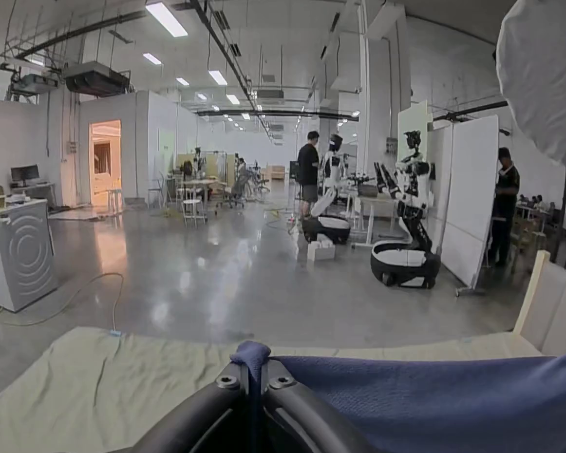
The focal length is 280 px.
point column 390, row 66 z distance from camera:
5.24 meters
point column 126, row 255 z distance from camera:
3.12 meters
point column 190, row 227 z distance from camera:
4.70 meters
